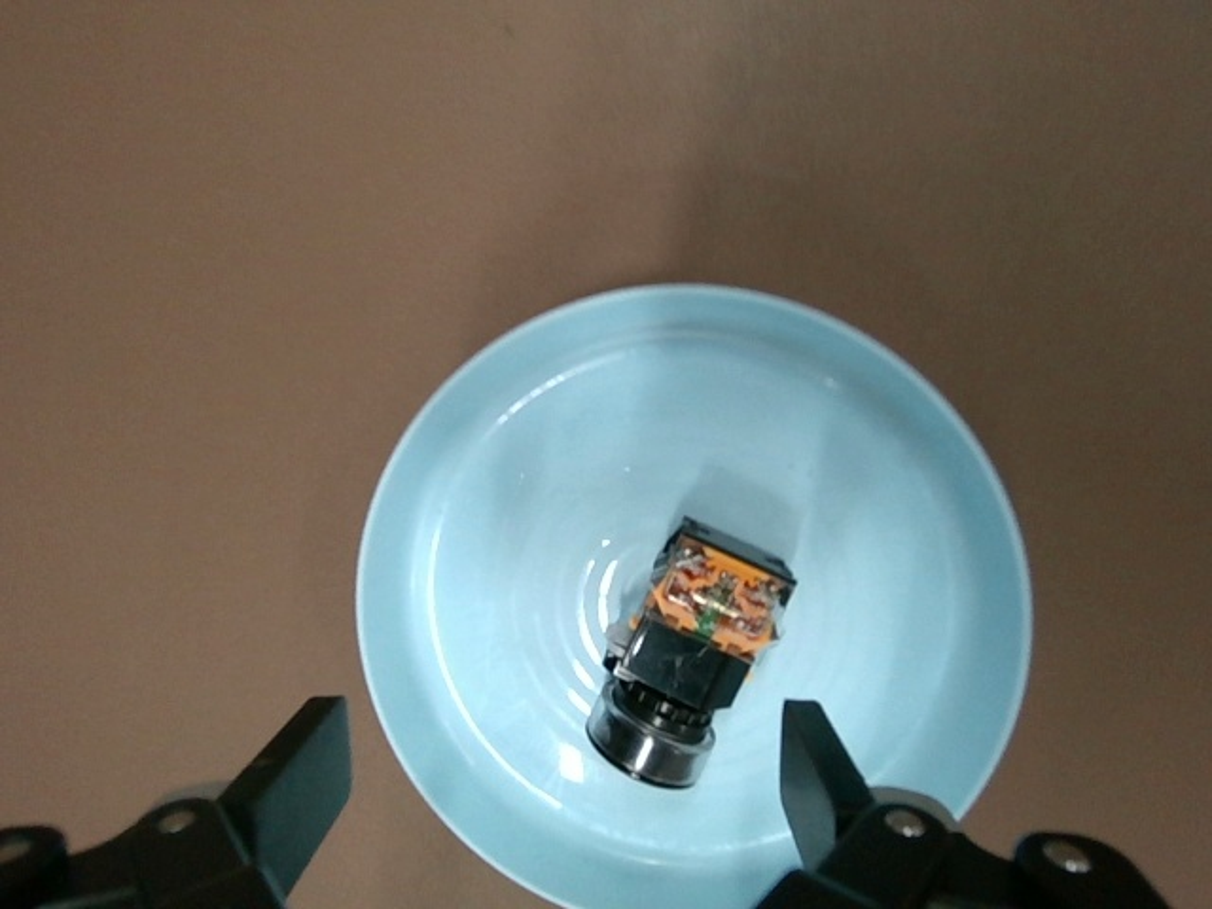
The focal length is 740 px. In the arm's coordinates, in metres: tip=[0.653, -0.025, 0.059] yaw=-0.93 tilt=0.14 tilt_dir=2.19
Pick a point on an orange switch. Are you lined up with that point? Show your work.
Orange switch: pixel (692, 656)
Going straight down, the gripper lands at: (597, 671)
Gap right in the picture ≈ 0.027 m
Gap up in the picture ≈ 0.009 m
Picture right, in the arm's axes = (cos(yaw), sin(yaw)) = (cos(-0.93), sin(-0.93)) = (0.598, -0.802)
Picture up, in the arm's axes = (-sin(yaw), cos(yaw)) = (0.802, 0.598)
Move = gap right * picture right + gap up * picture up = 0.027 * (0.598, -0.802) + 0.009 * (0.802, 0.598) = (0.023, -0.016) m
Goal = tip + move = (0.653, -0.025) + (0.023, -0.016) = (0.676, -0.041) m
Length of the move = sqrt(0.023^2 + (-0.016)^2) = 0.028 m
Lined up (within 0.02 m)? 0.028 >= 0.02, so no
